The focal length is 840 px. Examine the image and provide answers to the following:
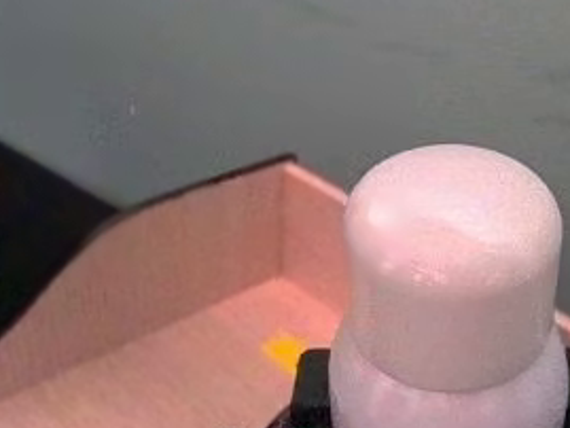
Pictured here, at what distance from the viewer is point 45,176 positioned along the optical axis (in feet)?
2.10

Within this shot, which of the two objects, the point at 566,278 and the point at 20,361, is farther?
the point at 566,278

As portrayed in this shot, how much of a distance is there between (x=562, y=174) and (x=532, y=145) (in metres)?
0.02

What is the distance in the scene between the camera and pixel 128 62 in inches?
21.16

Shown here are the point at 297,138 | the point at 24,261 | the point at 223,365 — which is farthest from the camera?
the point at 24,261

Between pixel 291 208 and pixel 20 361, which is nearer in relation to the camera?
pixel 20 361

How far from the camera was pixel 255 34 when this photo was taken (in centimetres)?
44.4

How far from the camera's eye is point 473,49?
0.35 m

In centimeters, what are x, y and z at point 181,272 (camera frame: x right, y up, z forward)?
(-3.9, -2.2, 33.9)

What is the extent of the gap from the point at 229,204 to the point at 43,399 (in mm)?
95

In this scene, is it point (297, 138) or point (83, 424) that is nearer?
point (83, 424)

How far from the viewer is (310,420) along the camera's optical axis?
0.15 meters

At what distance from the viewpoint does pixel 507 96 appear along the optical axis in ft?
1.13

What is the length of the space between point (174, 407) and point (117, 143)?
306 mm

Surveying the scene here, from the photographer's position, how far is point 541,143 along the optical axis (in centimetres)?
34.2

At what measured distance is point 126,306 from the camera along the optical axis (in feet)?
1.07

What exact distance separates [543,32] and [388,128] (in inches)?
3.94

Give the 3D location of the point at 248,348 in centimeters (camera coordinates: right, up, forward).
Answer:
(-1.2, -5.1, 33.3)

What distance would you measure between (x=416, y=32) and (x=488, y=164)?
0.834ft

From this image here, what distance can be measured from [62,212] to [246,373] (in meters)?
0.31

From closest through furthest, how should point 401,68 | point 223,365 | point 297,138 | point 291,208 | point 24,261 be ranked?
point 223,365 → point 291,208 → point 401,68 → point 297,138 → point 24,261

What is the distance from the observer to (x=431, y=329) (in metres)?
0.12

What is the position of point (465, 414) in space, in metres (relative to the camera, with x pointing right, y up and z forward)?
(0.028, -0.031, 0.129)
